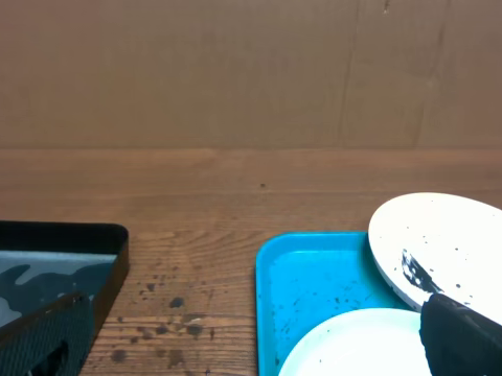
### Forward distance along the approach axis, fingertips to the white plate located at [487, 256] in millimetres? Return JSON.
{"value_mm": 213}

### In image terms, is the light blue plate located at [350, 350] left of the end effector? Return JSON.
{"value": false}

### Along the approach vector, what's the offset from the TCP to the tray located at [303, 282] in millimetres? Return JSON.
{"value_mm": 186}

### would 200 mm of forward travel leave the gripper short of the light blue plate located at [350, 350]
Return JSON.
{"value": false}

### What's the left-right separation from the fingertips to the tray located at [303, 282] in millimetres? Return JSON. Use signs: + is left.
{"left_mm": -46}

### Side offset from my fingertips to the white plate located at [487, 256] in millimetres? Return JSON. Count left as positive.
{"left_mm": -240}

